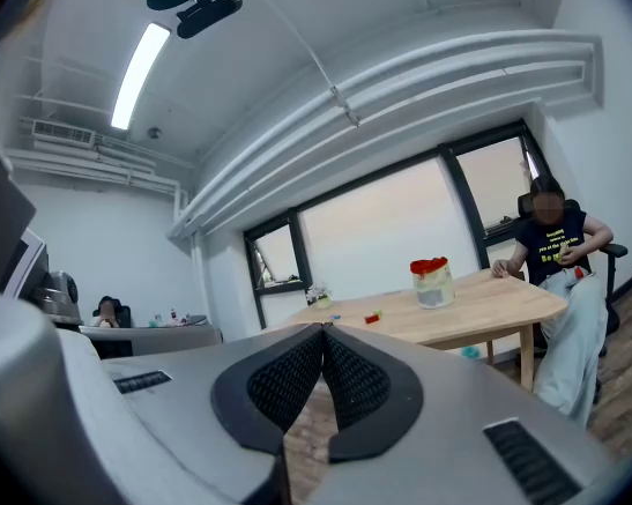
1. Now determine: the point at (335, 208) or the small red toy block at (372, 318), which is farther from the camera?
point at (335, 208)
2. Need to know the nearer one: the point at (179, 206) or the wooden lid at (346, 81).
Not visible
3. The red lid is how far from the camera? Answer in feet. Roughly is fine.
2
